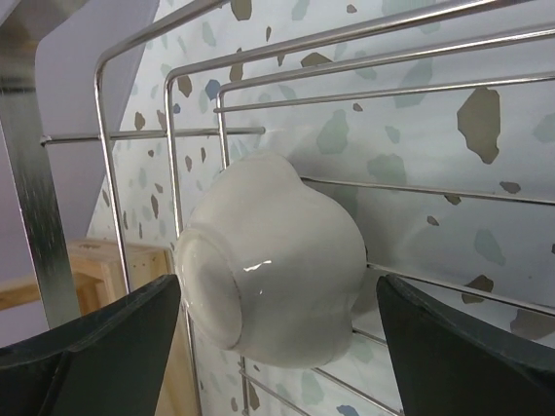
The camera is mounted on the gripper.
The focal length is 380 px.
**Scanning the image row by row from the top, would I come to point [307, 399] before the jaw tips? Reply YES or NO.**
NO.

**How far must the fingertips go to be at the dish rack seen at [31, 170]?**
Close to 0.107 metres.

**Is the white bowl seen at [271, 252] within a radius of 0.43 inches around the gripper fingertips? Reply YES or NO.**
NO.

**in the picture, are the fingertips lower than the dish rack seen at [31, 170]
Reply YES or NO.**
YES.

